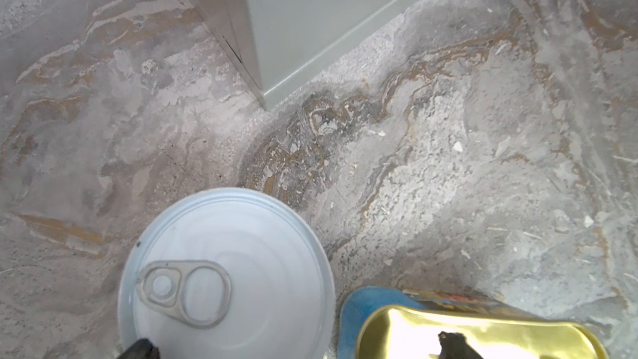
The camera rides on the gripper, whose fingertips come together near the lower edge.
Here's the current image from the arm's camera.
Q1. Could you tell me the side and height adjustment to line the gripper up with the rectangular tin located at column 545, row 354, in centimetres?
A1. Right by 10.1 centimeters, down by 2.0 centimeters

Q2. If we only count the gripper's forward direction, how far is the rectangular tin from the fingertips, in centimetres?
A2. ~1.2 centimeters

